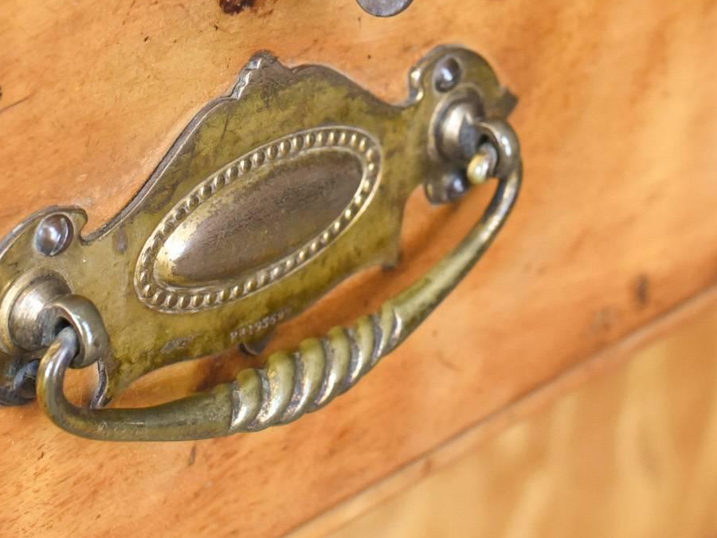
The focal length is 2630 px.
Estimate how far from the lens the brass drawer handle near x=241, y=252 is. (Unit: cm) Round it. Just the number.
44
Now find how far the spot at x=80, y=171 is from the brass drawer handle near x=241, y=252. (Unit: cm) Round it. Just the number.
4
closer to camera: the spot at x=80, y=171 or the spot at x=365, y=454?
spot at x=80, y=171
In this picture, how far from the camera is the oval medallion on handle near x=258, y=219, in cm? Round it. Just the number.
44
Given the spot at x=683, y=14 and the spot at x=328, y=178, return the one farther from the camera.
spot at x=683, y=14
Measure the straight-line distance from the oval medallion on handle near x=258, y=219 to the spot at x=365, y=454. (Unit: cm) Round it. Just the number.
10
